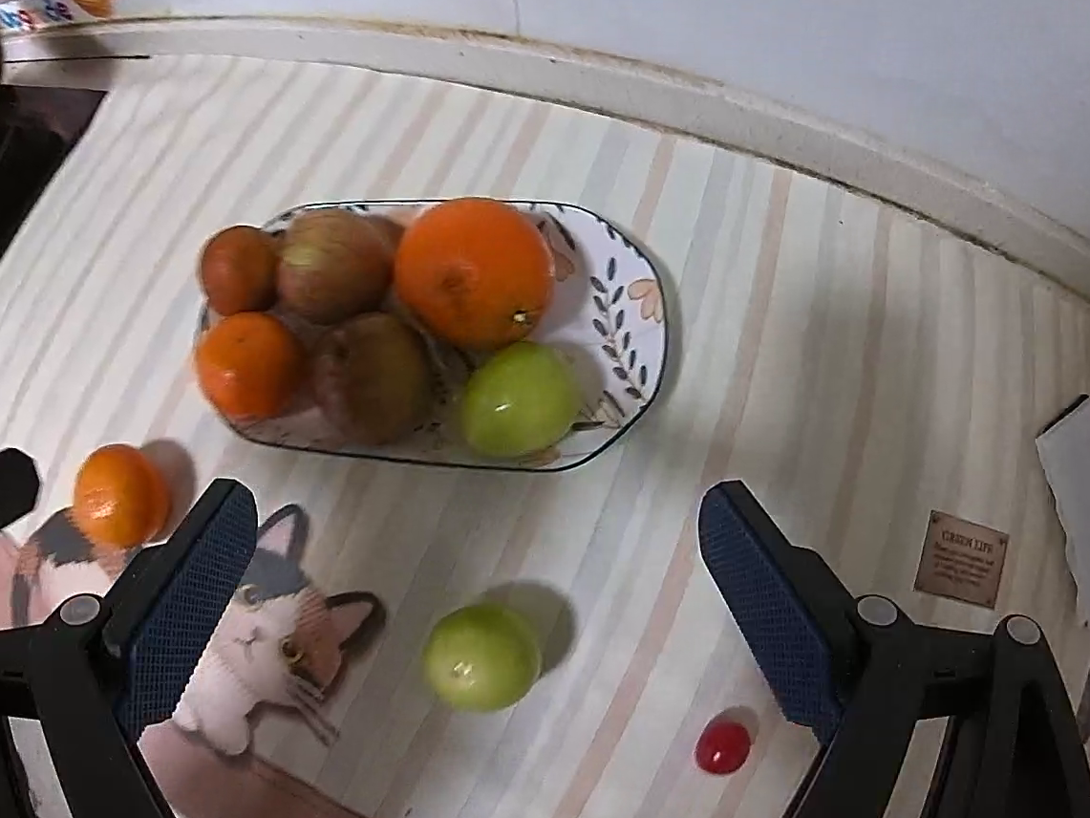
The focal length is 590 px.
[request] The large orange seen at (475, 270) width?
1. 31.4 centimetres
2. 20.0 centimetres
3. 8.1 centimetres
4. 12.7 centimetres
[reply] 3
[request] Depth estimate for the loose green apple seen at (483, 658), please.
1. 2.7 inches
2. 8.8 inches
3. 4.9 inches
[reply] 2
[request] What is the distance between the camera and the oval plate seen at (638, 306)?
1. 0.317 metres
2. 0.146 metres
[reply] 1
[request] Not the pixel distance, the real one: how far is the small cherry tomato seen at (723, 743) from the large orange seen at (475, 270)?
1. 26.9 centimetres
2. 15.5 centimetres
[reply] 1
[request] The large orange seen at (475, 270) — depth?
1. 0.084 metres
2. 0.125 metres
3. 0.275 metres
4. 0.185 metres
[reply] 3
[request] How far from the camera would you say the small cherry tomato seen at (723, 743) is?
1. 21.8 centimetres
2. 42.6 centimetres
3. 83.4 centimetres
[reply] 1
